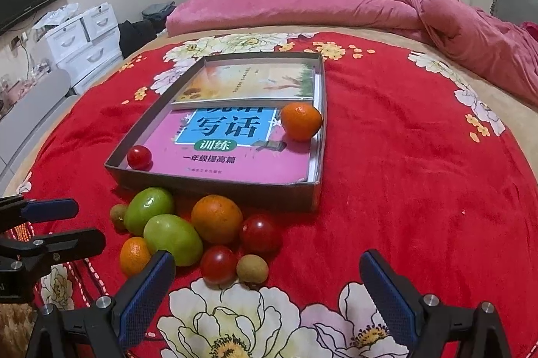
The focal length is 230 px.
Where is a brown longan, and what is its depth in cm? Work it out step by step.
Position in the image: (253, 269)
Edges: (237, 263), (267, 277)
Span in pixels = √((267 − 237)² + (277 − 263)²) = 33 px
True span ≈ 2.4 cm
Distance from the camera = focal length × true span ÷ span in pixels = 230 × 2.4 ÷ 33 = 16.7 cm
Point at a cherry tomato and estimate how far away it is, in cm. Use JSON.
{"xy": [219, 264], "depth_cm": 16.3}
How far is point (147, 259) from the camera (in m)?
0.166
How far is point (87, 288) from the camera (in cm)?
16.3
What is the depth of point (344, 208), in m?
0.188
